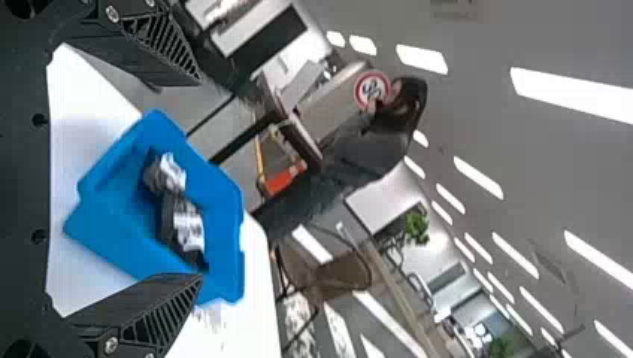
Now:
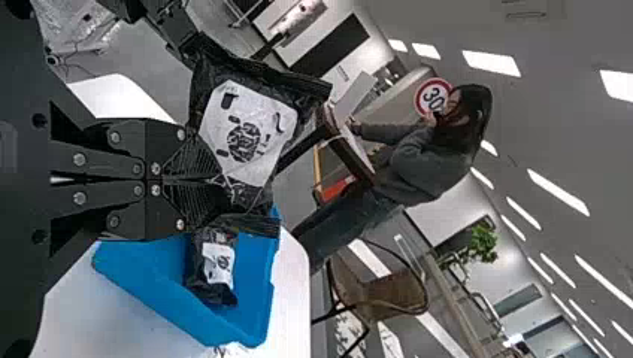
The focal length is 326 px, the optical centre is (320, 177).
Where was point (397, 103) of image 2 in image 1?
[337, 95]
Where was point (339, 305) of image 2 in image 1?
[289, 287]
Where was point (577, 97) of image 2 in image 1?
[493, 92]
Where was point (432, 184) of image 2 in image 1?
[374, 164]
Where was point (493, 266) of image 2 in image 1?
[425, 248]
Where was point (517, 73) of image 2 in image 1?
[444, 70]
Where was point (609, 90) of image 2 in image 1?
[517, 87]
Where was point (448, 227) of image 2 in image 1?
[386, 214]
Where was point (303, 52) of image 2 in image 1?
[241, 42]
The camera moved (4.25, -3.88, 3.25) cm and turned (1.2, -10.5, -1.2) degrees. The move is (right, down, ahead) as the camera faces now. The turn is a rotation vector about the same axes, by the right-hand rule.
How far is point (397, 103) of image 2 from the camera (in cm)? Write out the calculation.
Same point in image 1: (337, 95)
Lens distortion: small
With the camera's turn undone = (337, 95) rotated by (-1.2, 10.5, 1.2) degrees = (400, 101)
Parallax in x = 400 − 397 = 3 px, too small to triangulate
Depth by eye ≈ 572.2 cm
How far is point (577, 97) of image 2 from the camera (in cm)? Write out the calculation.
Same point in image 1: (493, 92)
Lens distortion: small
With the camera's turn undone = (493, 92) rotated by (-1.2, 10.5, 1.2) degrees = (580, 94)
Parallax in x = 580 − 577 = 3 px, too small to triangulate
Depth by eye ≈ 299.7 cm
